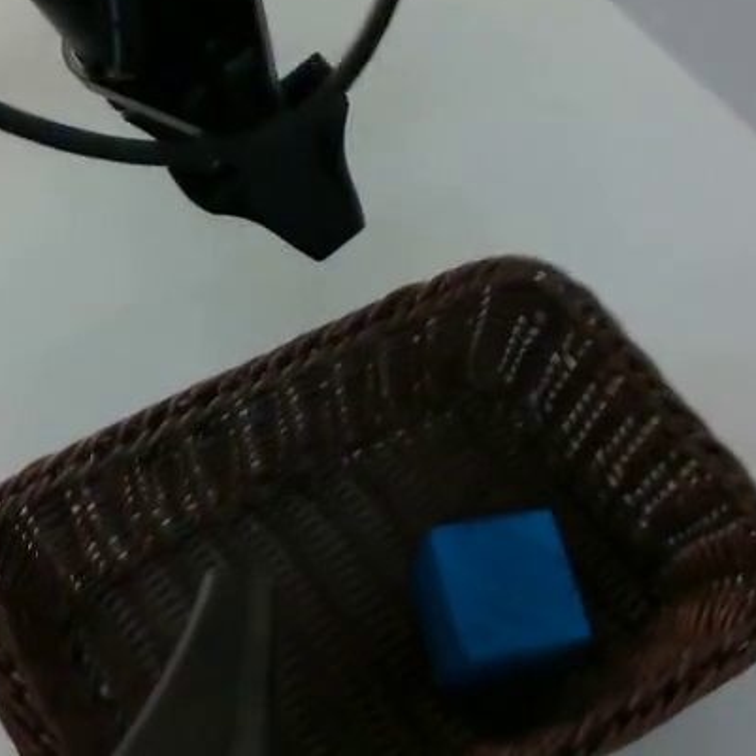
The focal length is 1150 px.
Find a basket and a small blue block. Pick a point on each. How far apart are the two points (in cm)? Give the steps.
Basket: at (487, 389), depth ≈ 53.6 cm
Small blue block: at (494, 585), depth ≈ 42.8 cm
Gap across the image ≈ 7.2 cm
Depth gap = 53.6 - 42.8 = 10.8 cm
Total distance = √(gap across the image² + depth gap²) = √(7.2² + 10.8²) = 13.0 cm
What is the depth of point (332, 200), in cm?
36.0
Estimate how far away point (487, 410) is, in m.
0.54
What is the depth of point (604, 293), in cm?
58.5
